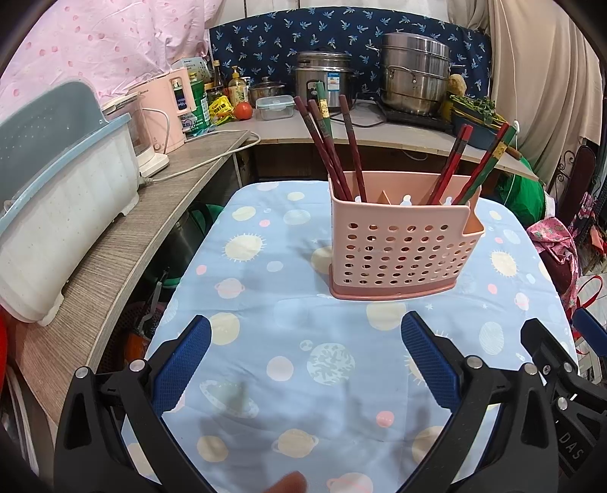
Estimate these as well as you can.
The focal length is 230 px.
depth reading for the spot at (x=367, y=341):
0.246 m
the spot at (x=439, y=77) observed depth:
0.563 m
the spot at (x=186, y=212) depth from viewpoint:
0.558 m
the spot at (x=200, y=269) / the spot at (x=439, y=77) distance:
0.930 m
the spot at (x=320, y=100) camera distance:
0.196 m
